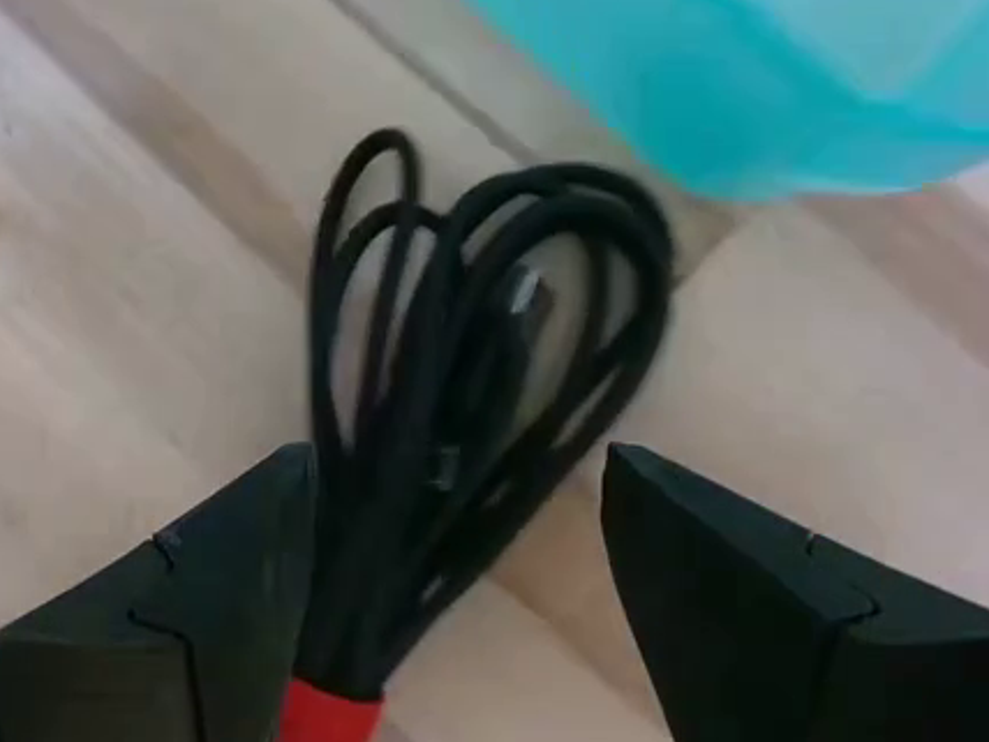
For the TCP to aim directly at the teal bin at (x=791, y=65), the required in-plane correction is 6 cm right and 6 cm up.
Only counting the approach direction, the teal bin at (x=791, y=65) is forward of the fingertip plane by 4 cm.
